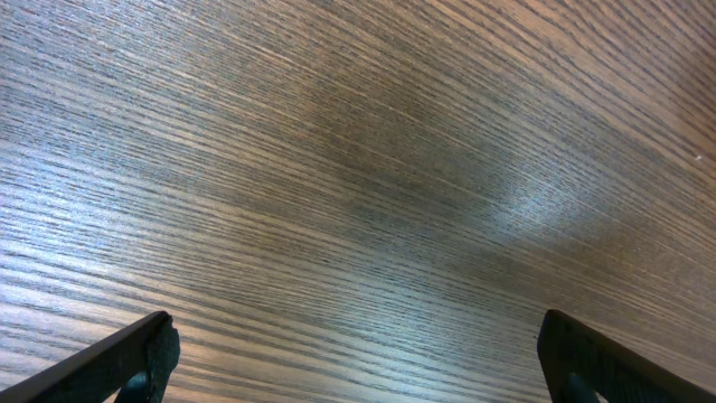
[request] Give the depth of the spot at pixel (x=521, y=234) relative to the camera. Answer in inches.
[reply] About 5.9 in.
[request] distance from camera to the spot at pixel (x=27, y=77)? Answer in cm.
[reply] About 9.5 cm.
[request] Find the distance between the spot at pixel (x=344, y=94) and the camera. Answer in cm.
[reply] About 11.4 cm.
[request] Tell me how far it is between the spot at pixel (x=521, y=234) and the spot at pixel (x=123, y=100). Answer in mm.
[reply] About 148 mm.
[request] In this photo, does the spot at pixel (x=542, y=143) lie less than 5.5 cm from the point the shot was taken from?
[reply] No.
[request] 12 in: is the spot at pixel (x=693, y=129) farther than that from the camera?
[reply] No.
